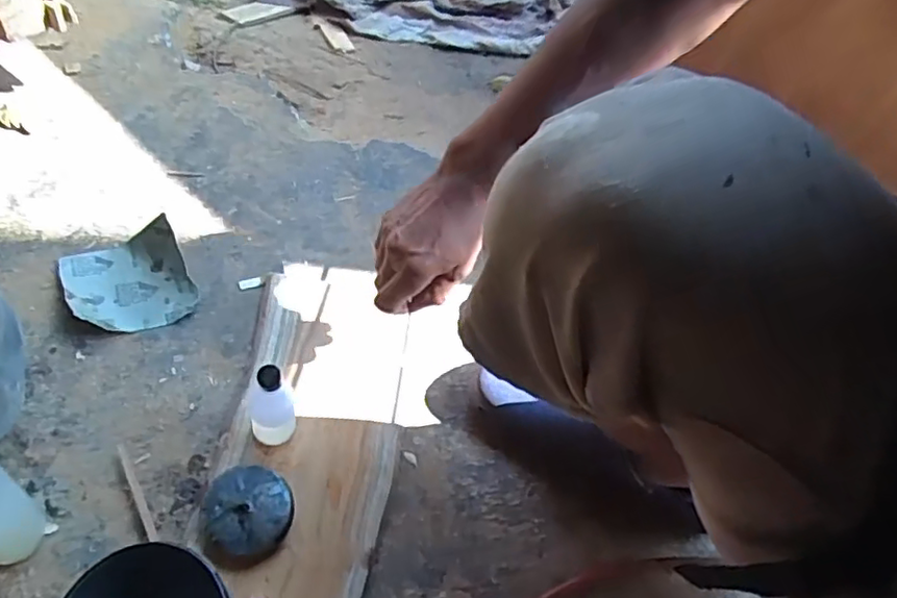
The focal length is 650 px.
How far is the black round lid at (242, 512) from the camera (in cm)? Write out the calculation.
Endpoints: (248, 465), (248, 558)
Physical size: about 8.3 cm
Size in the image = 558 - 465 = 93 px
Distance from the camera = focal length * physical size / size in the image = 650 * 8.3 / 93 = 58.0 cm
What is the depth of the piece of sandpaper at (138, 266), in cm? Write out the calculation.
Endpoints: (68, 308), (183, 257)
Physical size: about 13.9 cm
Size in the image = sqrt((183 - 68)^2 + (308 - 257)^2) = 126 px
Distance from the camera = focal length * physical size / size in the image = 650 * 13.9 / 126 = 71.7 cm
